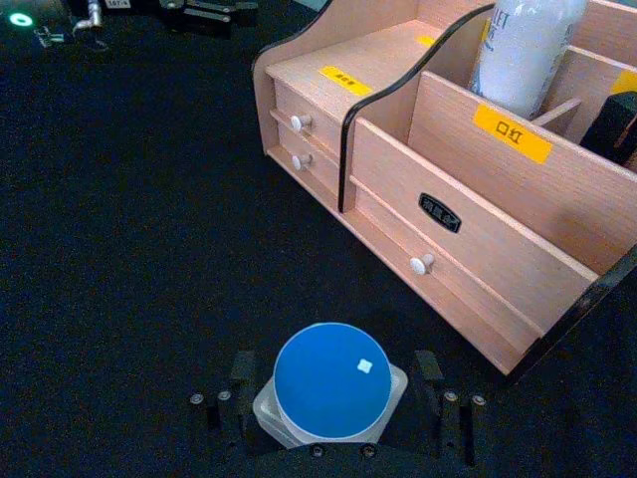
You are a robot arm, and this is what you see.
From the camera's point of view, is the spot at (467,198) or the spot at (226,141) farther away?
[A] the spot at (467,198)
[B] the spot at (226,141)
B

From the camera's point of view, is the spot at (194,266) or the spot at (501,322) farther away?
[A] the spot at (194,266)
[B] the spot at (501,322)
A

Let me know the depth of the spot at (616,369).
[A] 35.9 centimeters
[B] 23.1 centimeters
B

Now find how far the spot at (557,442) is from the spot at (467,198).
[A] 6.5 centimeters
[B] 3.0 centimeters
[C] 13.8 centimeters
C

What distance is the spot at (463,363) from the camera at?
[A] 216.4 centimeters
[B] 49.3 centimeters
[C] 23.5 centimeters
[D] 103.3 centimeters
C

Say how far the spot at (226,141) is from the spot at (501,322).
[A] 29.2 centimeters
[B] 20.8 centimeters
A

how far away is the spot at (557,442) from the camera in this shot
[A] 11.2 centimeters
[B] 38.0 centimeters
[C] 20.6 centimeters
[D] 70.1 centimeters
C

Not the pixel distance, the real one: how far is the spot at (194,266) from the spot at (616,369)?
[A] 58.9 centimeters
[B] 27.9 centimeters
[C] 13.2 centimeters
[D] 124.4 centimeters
B

